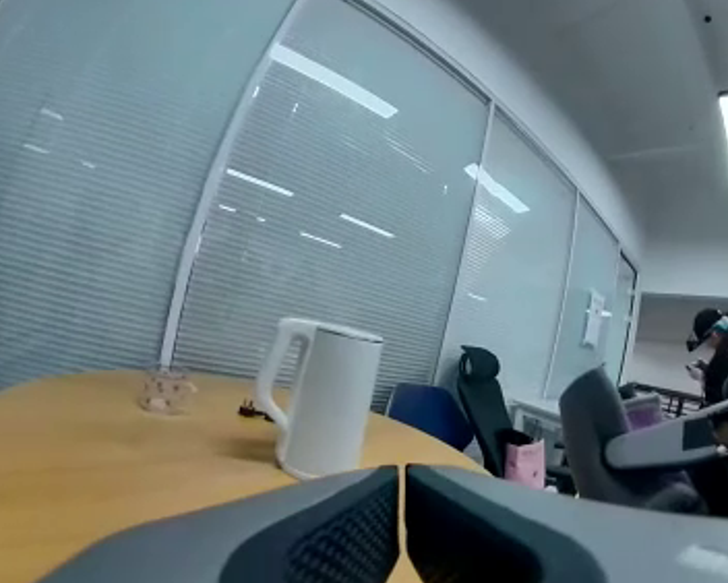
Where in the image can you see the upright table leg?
I can't see the upright table leg here.
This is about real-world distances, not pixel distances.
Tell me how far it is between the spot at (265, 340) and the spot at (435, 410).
roughly 0.75m
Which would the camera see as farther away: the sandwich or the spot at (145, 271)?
No sandwich in view, so I can't say.
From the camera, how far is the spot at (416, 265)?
roughly 1.33m
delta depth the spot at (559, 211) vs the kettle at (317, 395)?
roughly 1.46m
